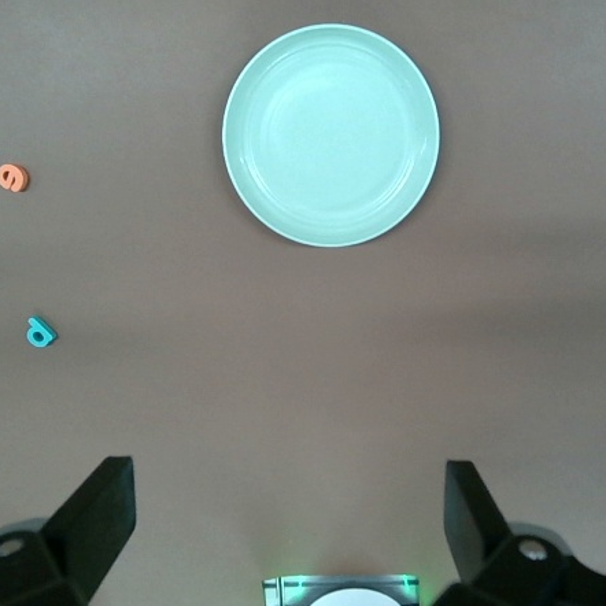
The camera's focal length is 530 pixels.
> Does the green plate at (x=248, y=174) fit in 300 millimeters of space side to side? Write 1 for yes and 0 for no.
1
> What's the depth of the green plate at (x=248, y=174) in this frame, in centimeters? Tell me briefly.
Along the camera's viewing axis, the green plate at (x=248, y=174) is 50.6 centimeters out.
